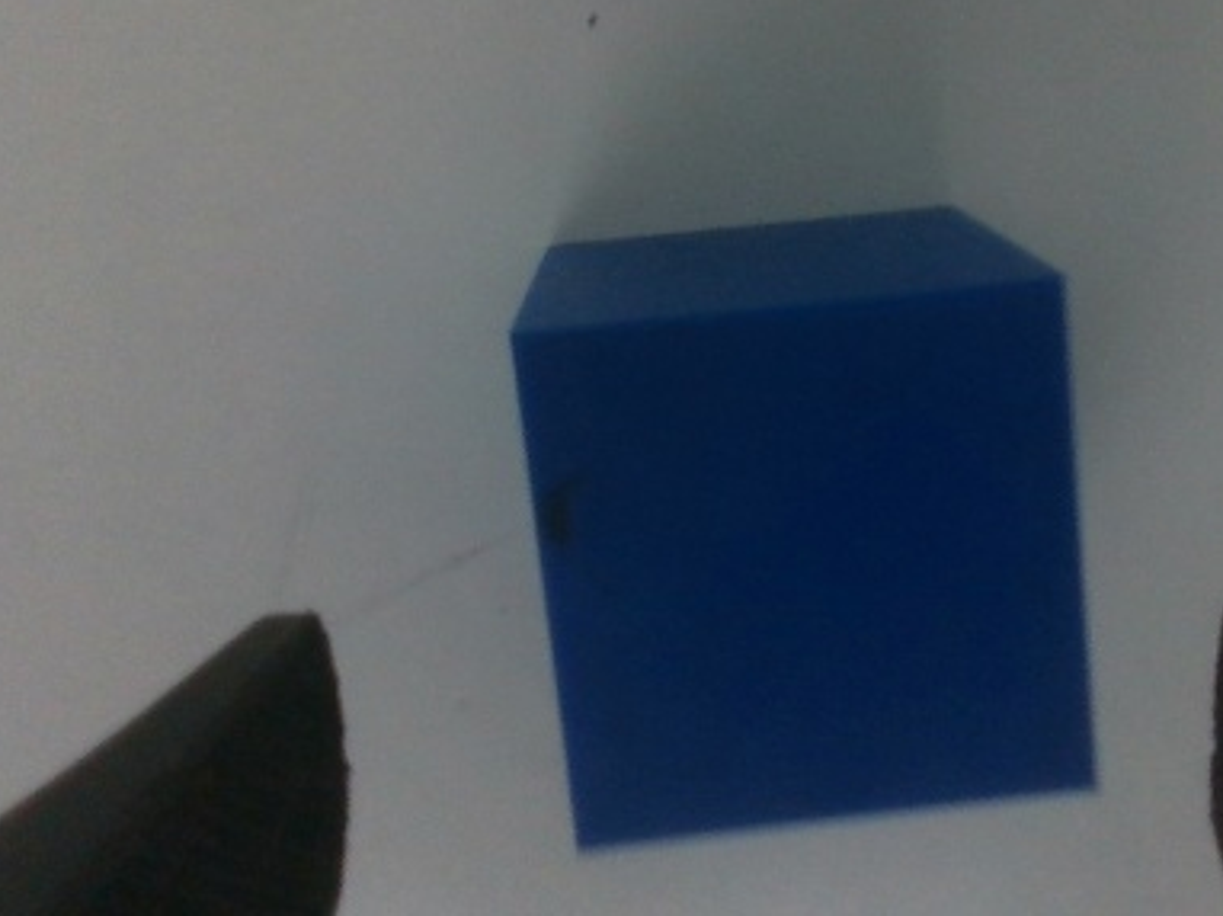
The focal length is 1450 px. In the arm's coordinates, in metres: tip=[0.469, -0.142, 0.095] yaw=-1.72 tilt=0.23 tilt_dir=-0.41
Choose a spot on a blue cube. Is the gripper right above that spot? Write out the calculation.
Blue cube: at (808, 517)
Where the gripper would land: (791, 630)
Gap right in the picture ≈ 0.002 m
Gap up in the picture ≈ 0.010 m
Picture right, in the arm's axes = (cos(yaw), sin(yaw)) = (cos(-1.72), sin(-1.72)) = (-0.149, -0.989)
Picture up, in the arm's axes = (-sin(yaw), cos(yaw)) = (0.989, -0.149)
Move = gap right × picture right + gap up × picture up = 0.002 × (-0.149, -0.989) + 0.010 × (0.989, -0.149) = (0.010, -0.003) m
Target = tip + move = (0.469, -0.142) + (0.010, -0.003) = (0.479, -0.145) m
Length of the move = √(0.010² + (-0.003)²) = 0.010 m
Lined up (within 0.02 m)? 0.010 < 0.02, so yes
